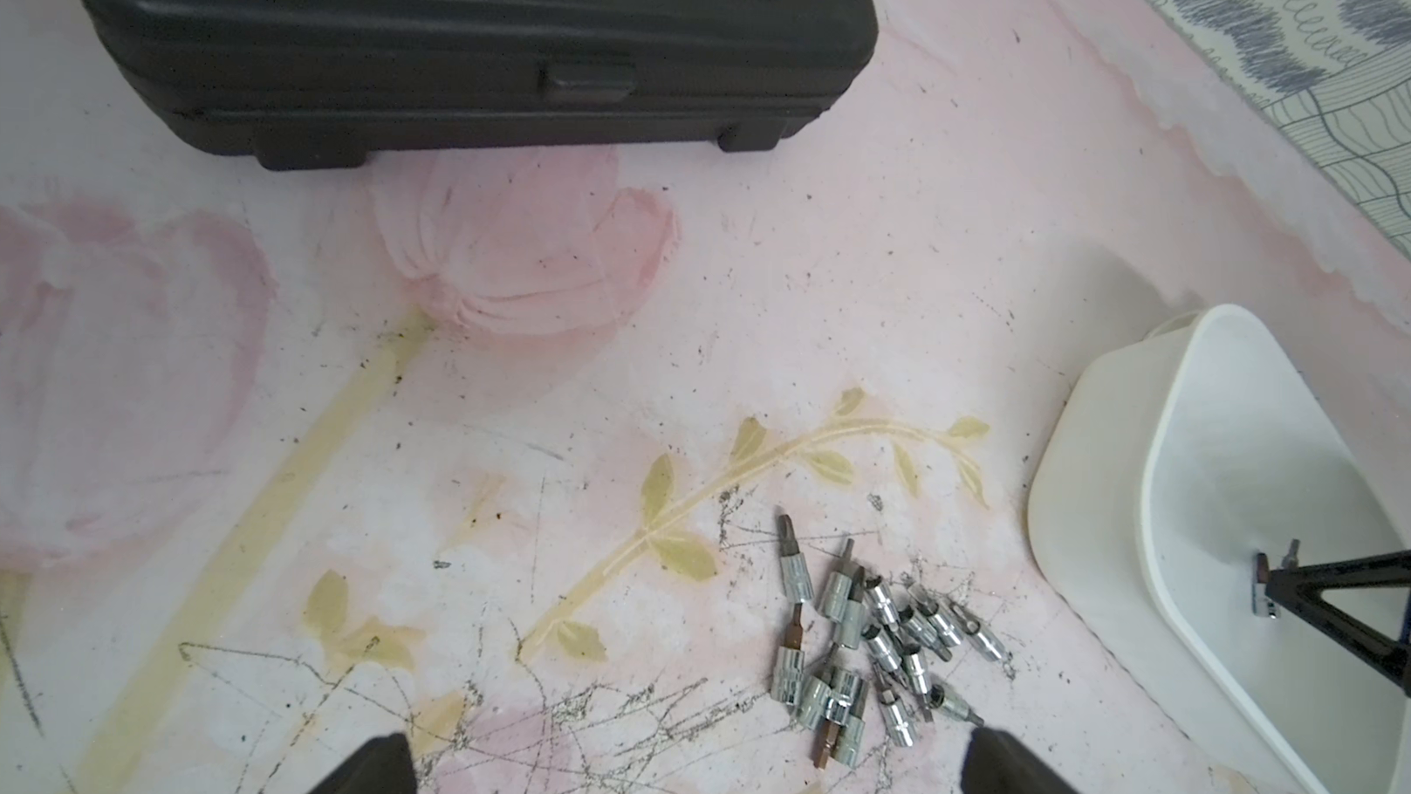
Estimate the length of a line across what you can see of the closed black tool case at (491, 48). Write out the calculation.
Actual size ≈ 22.1 cm
Edges: (106, 48), (874, 48)
Size in pixels = 874 - 106 = 768 px
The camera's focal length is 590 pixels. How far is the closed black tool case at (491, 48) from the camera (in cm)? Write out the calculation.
Distance = focal length × actual size / size in pixels = 590 × 22.1 / 768 = 17.0 cm
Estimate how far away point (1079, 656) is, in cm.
31.4
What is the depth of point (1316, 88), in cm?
46.7
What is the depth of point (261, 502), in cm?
17.7
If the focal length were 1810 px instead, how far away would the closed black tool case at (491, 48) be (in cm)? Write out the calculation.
Distance = focal length × actual size / size in pixels = 1810 × 22.1 / 768 = 52.1 cm
